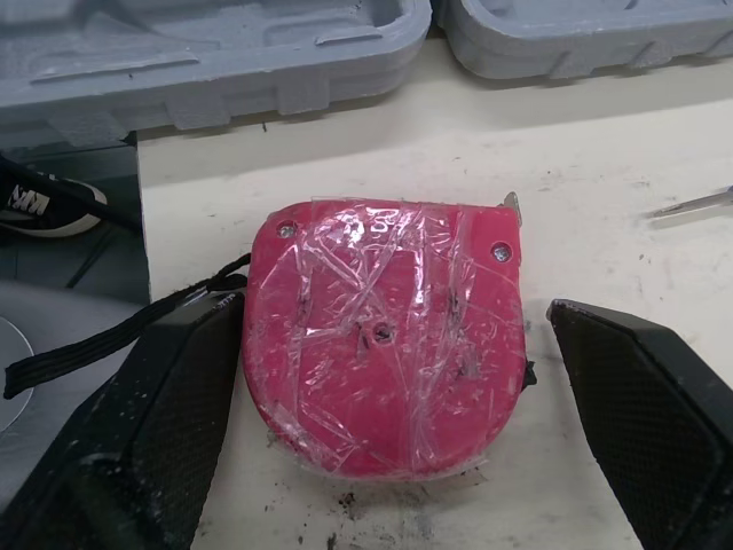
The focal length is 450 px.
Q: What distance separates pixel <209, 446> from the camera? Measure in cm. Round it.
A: 8 centimeters
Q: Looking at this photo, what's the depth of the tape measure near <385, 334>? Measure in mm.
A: 85 millimeters
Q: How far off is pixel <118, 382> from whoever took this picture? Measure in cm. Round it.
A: 6 centimeters
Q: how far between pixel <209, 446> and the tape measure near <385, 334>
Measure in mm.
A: 37 millimeters
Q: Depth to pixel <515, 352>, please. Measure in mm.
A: 85 millimeters
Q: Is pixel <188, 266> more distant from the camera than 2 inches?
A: yes
